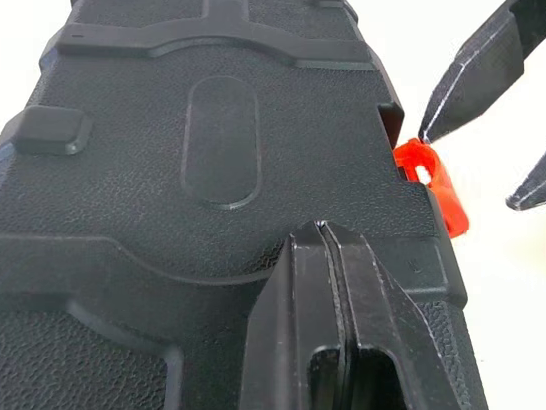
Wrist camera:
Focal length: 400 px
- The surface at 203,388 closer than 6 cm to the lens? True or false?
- false
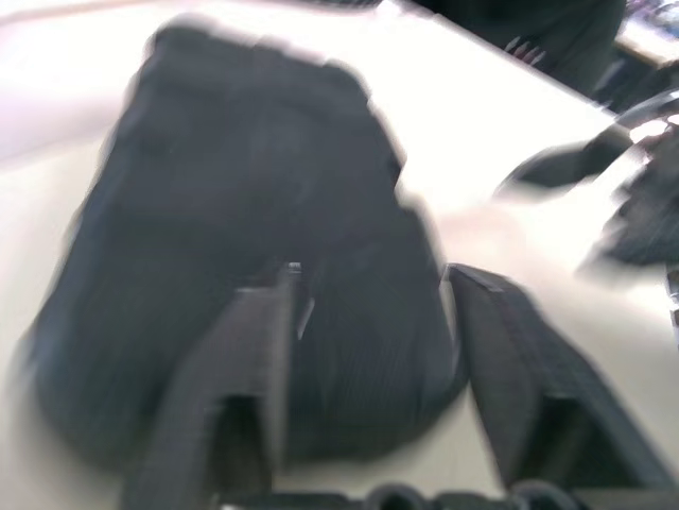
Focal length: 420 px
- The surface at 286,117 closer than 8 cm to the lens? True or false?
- false
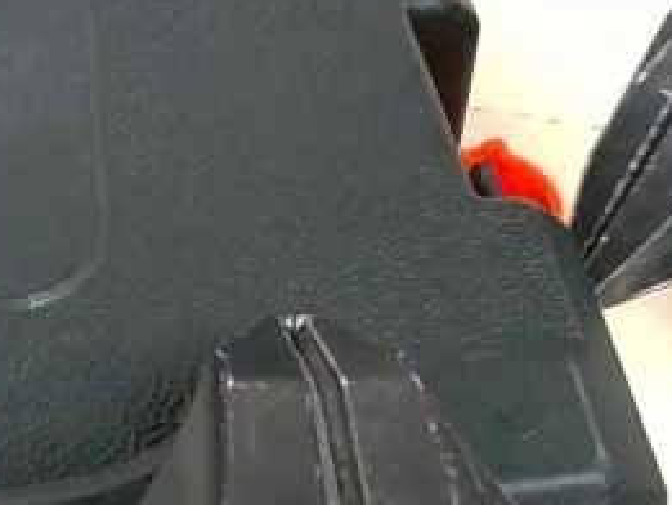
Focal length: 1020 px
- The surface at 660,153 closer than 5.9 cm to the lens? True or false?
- false
